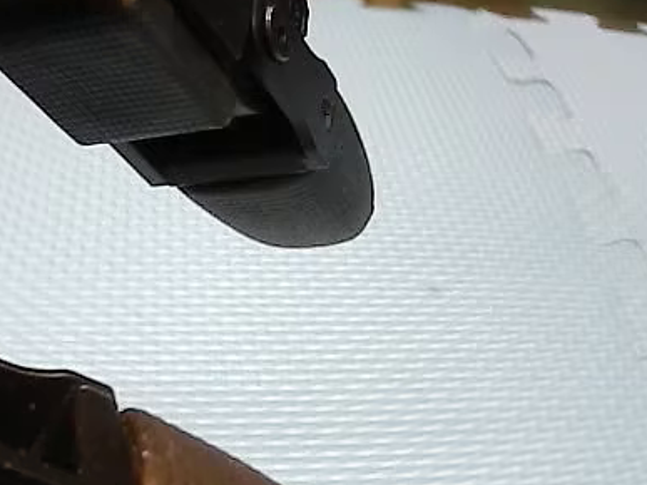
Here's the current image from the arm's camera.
In this image, the depth of the surface at (141, 278) is roughly 30.4 cm.
In this image, the depth of the surface at (616, 99) is roughly 43.2 cm.
In this image, the depth of the surface at (112, 325) is roughly 28.7 cm.
In this image, the depth of the surface at (366, 459) is roughly 25.5 cm.
